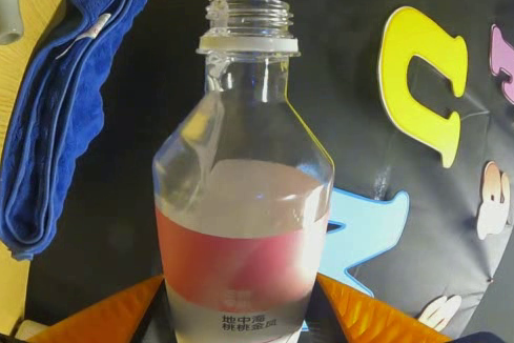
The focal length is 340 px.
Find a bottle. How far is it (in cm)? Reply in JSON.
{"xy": [242, 167], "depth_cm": 8.6}
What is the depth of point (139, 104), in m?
0.443
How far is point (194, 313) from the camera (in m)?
0.095
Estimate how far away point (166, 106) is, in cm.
45.2
